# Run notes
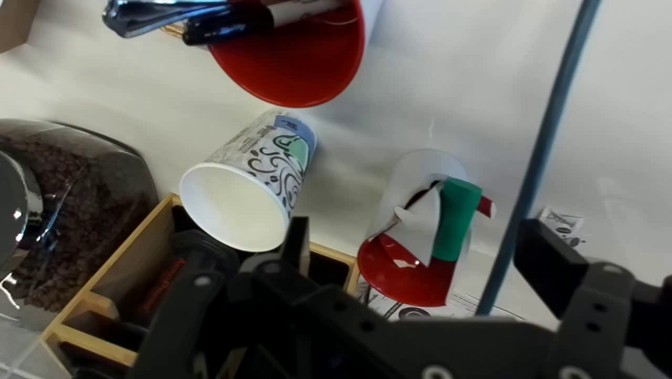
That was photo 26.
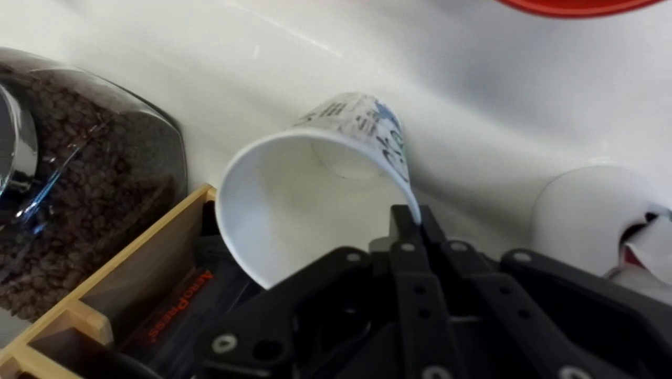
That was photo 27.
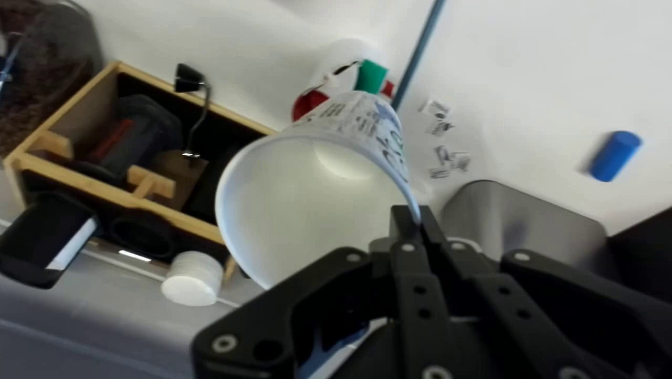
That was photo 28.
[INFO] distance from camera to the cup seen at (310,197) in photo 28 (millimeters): 207
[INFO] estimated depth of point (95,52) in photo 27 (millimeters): 348
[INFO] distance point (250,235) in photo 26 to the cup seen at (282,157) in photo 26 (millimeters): 68
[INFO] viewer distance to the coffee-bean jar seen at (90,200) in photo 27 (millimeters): 264
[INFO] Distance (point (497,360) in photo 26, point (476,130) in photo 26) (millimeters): 263
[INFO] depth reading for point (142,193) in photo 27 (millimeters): 303
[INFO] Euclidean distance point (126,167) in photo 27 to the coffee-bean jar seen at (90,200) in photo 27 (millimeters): 34
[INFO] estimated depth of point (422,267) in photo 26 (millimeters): 284
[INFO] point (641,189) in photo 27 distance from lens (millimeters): 216
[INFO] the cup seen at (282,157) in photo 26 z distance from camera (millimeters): 296
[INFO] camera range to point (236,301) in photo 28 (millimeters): 519
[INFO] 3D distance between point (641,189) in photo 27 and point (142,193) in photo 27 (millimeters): 335
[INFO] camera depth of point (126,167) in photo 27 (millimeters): 284
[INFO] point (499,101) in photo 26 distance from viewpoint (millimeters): 298
